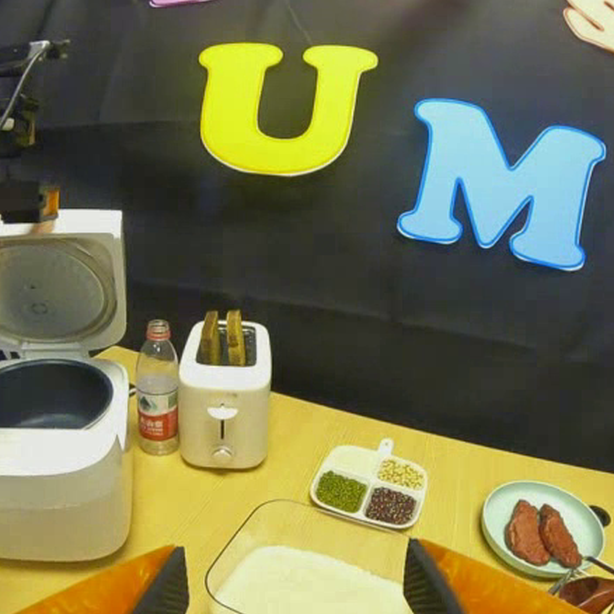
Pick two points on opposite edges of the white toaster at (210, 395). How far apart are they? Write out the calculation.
Actual span ≈ 11.5 cm
Edge pixels: (178, 395), (268, 395)
Span in pixels = 268 - 178 = 90 px
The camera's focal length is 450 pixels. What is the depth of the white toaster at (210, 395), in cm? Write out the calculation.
Distance from the camera = focal length · actual span / span in pixels = 450 · 11.5 / 90 = 57.5 cm
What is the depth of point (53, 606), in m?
0.096
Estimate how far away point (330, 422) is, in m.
0.772
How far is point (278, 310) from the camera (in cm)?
84.4
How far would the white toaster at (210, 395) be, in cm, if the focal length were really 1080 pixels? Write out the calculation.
Distance from the camera = focal length · actual span / span in pixels = 1080 · 11.5 / 90 = 138.0 cm
